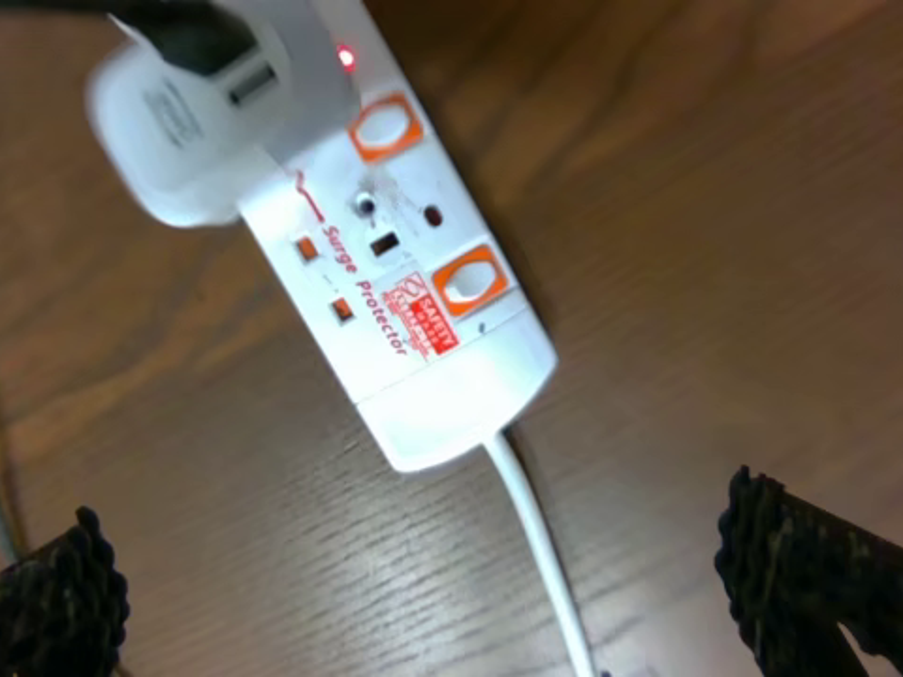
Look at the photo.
Would the jaws have to travel up or down in the wrist-cam image to be aimed directly at the white adapter at (x=189, y=104)?
a) up
b) down
Answer:
a
How far must I translate sideways so my jaws align with the white adapter at (x=189, y=104)?
a) right by 5.4 centimetres
b) left by 5.4 centimetres
Answer:
b
Along the approach axis only, how far from the fingertips to the socket at (x=405, y=299)?
a) 10.8 centimetres
b) 7.2 centimetres
Answer:
a
fingertips to the white adapter at (x=189, y=104), forward component along the tool axis only?
a) 28.6 centimetres
b) 16.4 centimetres
c) 9.4 centimetres
d) 50.1 centimetres
Answer:
c
